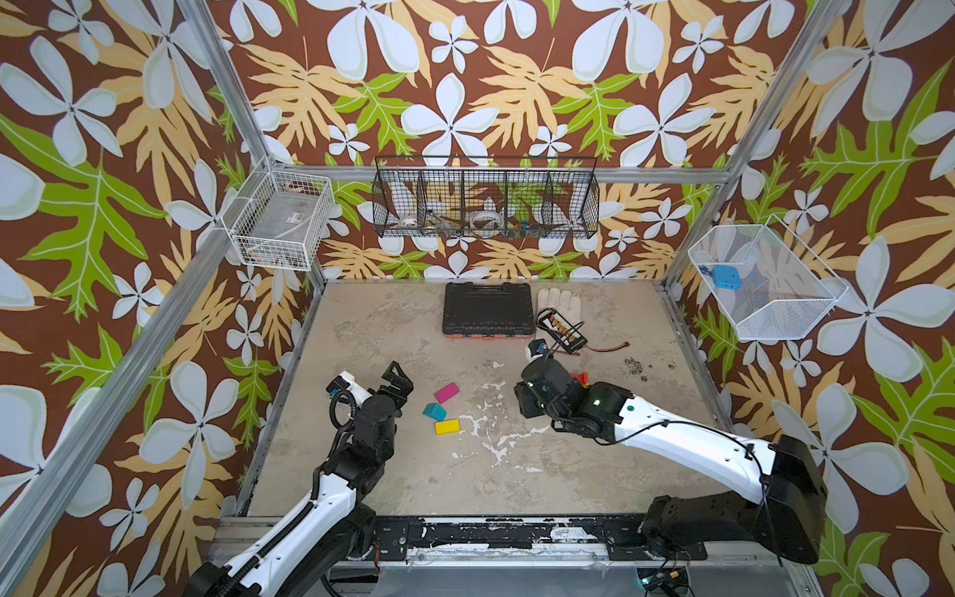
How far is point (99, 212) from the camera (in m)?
0.523
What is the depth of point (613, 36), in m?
0.732
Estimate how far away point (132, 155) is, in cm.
57.7
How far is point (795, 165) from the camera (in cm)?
77.1
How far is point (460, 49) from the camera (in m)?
0.747
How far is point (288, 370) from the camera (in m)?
1.068
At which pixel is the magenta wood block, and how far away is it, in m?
(451, 391), 0.970 m
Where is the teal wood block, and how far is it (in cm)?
(434, 411), 91.4 cm
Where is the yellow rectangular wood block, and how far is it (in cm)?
(441, 427), 90.7 cm
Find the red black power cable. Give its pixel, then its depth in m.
(626, 343), 1.070 m
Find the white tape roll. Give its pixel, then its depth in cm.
(484, 219), 100.6 cm
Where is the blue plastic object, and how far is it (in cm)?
(728, 278), 87.3 cm
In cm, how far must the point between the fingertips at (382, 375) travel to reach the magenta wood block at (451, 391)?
21.4
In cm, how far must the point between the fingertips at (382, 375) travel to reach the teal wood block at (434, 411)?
17.3
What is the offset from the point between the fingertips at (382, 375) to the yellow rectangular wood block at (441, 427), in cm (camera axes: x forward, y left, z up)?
8.1, -12.7, -14.2
